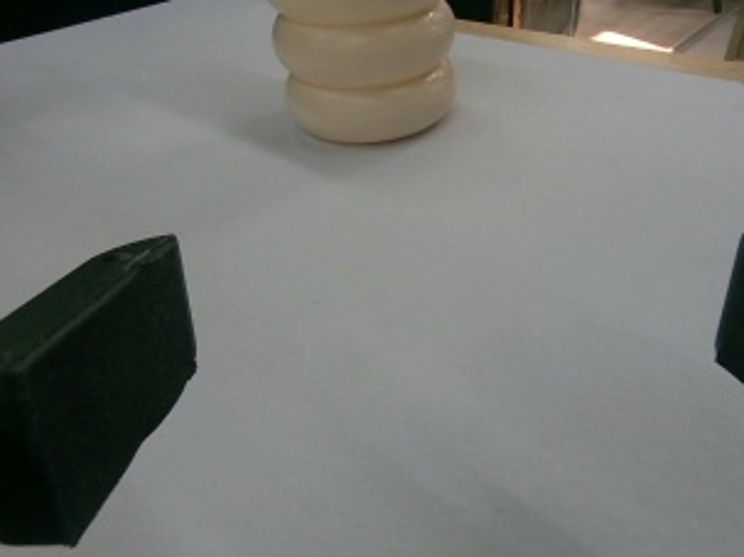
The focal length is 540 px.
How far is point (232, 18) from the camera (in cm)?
55.2
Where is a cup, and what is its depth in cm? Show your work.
Position in the image: (362, 55)
Edges: (278, 56), (448, 56)
Apparent size = 448 − 278 = 170 px
True size ≈ 9.2 cm
Distance = focal length × true size ÷ apparent size = 540 × 9.2 ÷ 170 = 29.2 cm
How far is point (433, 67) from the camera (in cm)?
29.2
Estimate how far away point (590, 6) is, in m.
3.061
